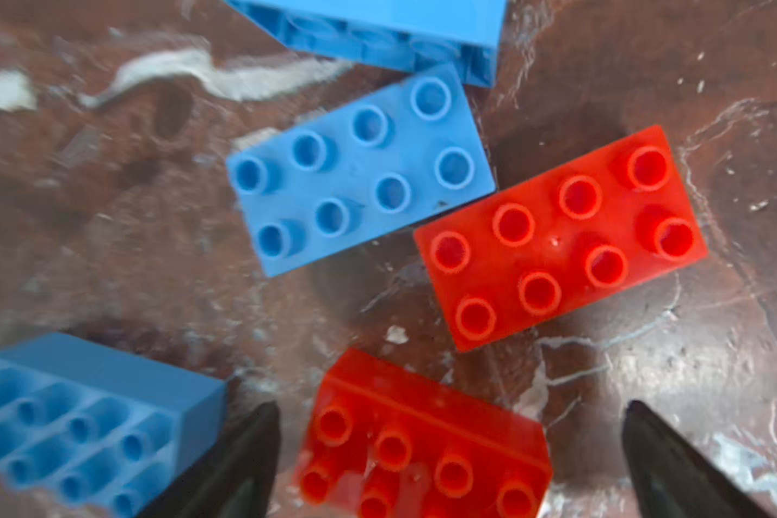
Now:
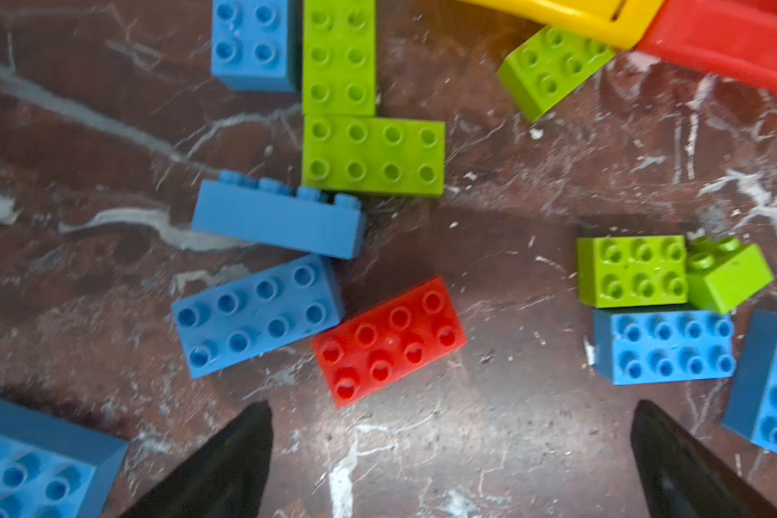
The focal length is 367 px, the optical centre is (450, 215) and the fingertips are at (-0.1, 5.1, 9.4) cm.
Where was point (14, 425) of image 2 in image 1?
[84, 366]
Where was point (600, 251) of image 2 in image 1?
out of view
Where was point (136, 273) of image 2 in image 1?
[186, 147]
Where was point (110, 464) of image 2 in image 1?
[205, 411]
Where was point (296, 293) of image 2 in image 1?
[419, 130]
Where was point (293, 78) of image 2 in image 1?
out of view
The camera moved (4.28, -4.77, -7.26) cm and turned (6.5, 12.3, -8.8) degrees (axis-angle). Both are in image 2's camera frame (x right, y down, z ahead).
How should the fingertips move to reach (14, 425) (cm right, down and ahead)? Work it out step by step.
Match in image 1: (84, 366)
Lens distortion: small
With the camera's turn undone = (84, 366) rotated by (-6.5, -12.3, 8.8) degrees = (-186, 388)
Disparity in x = -186 - 14 = -200 px
Pixels from centre = -186 - 450 = -636 px
Depth = (focal length · move right - pixels from centre · move ahead) / disparity = (367 · 4.28 - (-636) · (-7.26)) / (-200) = (1570.76 - 4617.36) / (-200) = -3046.6 / (-200) = 15.2 cm
Right of the camera ≈ -18.1 cm
Down from the camera ≈ 8.2 cm
Offset = (right, down, depth) - fingertips = (-18.1, 8.2, 15.2) - (-0.1, 5.1, 9.4) = (-18.0, 3.1, 5.8) cm
Between the fingers? no
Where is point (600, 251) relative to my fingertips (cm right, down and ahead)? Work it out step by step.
Match in image 1: out of view, so can't triangulate
Depth ≈ 17.9 cm
Right of the camera ≈ 7.4 cm
Down from the camera ≈ 1.6 cm
Offset = (right, down, depth) - fingertips = (7.4, 1.6, 17.9) - (-0.1, 5.1, 9.4) = (7.5, -3.5, 8.5) cm
Between the fingers? no
